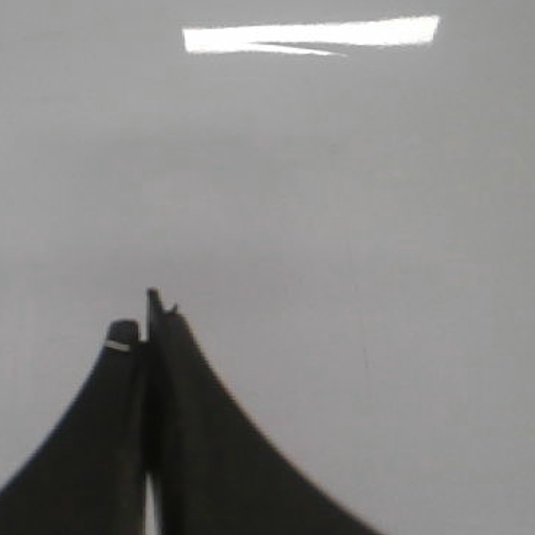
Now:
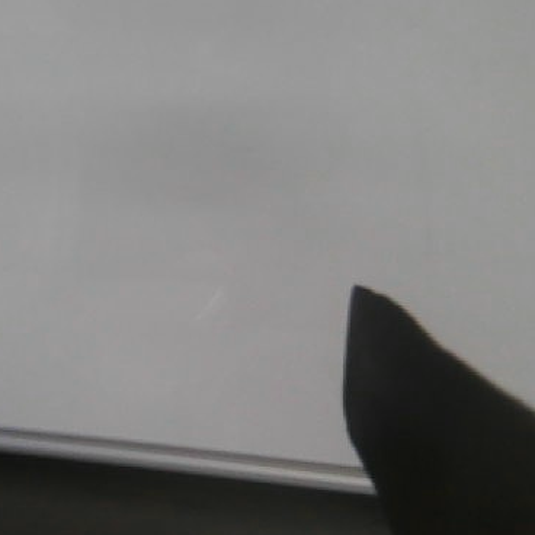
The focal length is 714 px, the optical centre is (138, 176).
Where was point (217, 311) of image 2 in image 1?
hidden
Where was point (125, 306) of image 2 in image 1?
hidden
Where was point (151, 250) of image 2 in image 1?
hidden
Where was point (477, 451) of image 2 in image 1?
on the gripper
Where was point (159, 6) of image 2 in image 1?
[123, 143]
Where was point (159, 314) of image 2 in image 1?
hidden
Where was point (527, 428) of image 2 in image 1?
on the gripper
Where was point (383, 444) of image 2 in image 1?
on the gripper
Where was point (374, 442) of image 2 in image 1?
on the gripper
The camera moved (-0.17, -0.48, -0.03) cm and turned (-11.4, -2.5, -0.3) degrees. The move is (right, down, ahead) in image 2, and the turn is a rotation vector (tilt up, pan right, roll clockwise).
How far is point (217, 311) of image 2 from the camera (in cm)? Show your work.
In image 1: hidden, so can't triangulate
Estimated depth ≈ 41.3 cm
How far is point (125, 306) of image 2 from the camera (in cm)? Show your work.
In image 1: hidden, so can't triangulate
Estimated depth ≈ 42.4 cm
